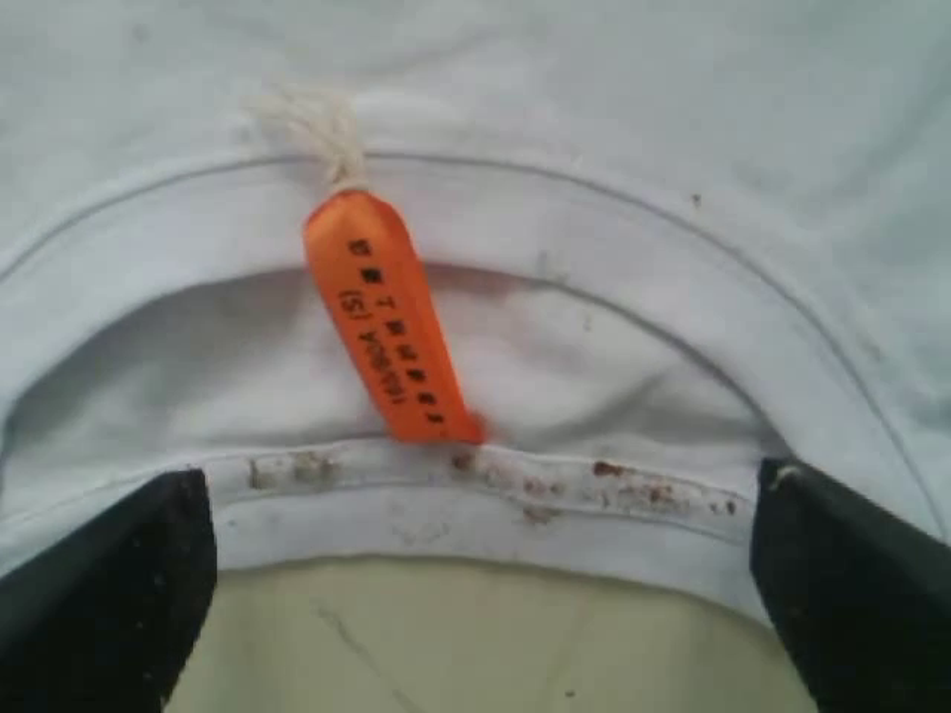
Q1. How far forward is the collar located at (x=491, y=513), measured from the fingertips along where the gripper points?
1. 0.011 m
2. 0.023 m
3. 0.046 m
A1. 2

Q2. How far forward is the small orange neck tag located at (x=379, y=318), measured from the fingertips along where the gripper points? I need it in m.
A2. 0.011 m.

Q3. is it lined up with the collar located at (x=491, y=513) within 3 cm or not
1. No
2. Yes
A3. 2

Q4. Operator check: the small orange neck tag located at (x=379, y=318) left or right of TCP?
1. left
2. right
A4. 1

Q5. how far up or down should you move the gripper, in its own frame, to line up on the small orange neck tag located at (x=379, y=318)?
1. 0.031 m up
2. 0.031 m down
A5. 1

